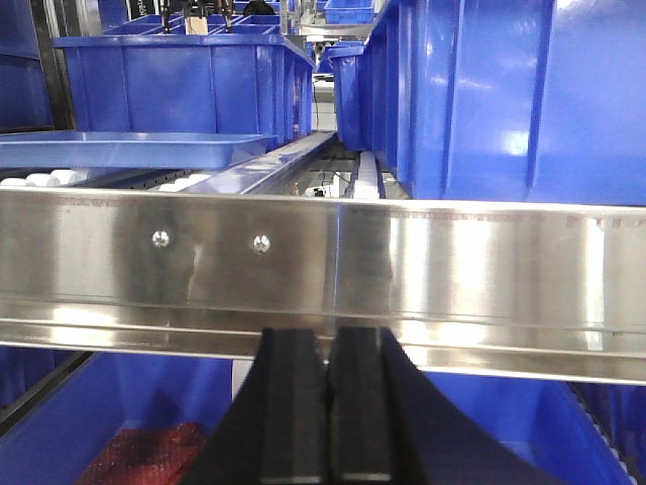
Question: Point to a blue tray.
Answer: x=132, y=149

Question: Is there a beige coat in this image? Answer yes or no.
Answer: No.

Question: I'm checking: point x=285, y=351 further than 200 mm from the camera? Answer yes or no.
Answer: No.

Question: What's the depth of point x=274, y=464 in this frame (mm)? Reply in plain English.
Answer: Point x=274, y=464 has a depth from the camera of 71 mm.

